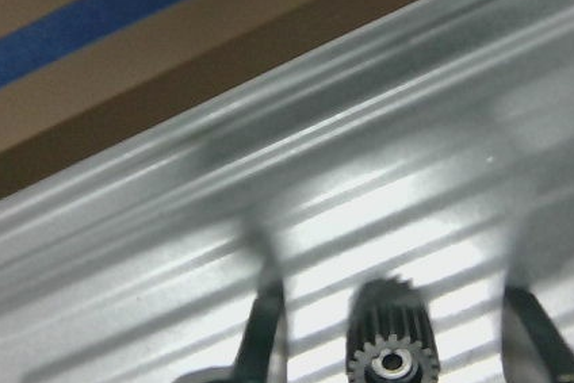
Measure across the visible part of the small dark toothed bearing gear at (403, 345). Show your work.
Physical span ≈ 1.8 cm
Edge pixels: (347, 345), (435, 345)
Span in pixels = 435 − 347 = 88 px
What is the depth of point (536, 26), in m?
0.14
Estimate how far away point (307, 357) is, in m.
0.16
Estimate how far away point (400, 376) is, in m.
0.15
